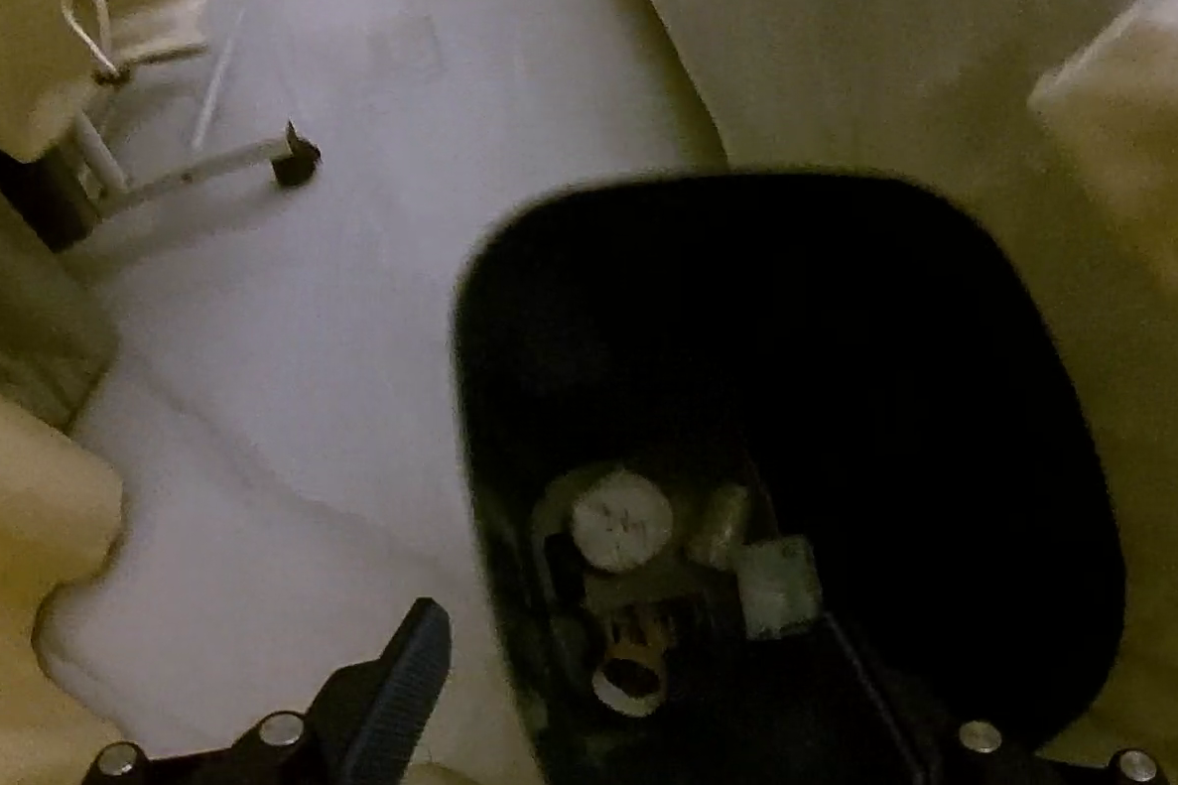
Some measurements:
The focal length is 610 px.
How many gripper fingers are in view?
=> There are two gripper fingers in view.
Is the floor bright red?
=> No, it's pale.
I'm curious how wide the round white wad at (619, 526) is. Answer in centimetres. No need to be exact.
=> 7cm
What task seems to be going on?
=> Dropping trash into a bin.
